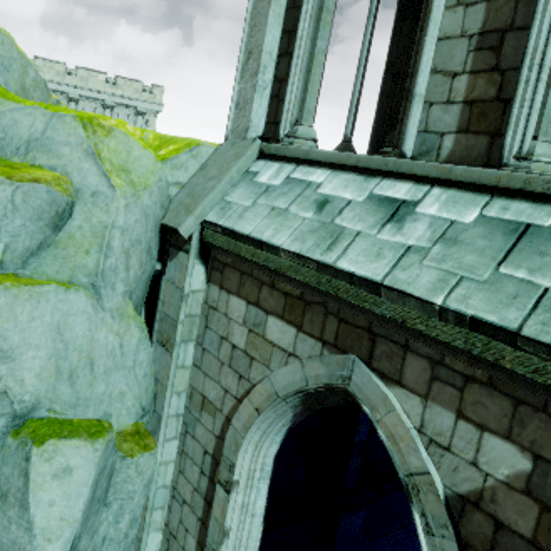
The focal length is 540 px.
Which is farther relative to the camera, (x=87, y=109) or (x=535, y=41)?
(x=87, y=109)

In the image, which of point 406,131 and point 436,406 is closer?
point 436,406

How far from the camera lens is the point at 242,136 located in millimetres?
8001

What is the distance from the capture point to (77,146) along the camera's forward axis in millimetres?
6573

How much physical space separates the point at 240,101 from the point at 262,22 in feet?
3.85

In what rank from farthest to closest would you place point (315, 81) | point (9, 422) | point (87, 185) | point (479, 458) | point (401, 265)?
1. point (315, 81)
2. point (87, 185)
3. point (9, 422)
4. point (401, 265)
5. point (479, 458)

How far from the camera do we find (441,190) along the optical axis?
570 cm

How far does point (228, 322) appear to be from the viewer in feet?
24.6

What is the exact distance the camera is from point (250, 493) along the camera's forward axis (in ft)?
23.8

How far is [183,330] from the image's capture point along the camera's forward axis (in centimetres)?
790

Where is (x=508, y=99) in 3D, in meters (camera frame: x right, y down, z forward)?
(2.18, -1.72, 5.41)

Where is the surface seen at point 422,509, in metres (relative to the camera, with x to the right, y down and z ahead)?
(1.23, 2.02, 5.20)

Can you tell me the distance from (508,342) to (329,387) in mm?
2092

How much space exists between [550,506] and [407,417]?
1.24 m

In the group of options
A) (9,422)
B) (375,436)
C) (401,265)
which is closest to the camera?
(401,265)

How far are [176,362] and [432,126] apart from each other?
472 centimetres

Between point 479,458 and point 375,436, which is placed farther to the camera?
point 375,436

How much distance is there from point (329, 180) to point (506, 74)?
217 centimetres

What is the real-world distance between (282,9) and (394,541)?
10525 mm

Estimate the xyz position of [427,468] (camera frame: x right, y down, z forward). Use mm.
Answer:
(1276, 1646, 5149)

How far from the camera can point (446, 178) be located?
18.4 ft

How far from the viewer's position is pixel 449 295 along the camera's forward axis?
15.9 feet

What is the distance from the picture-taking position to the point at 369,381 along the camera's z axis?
5.61 meters
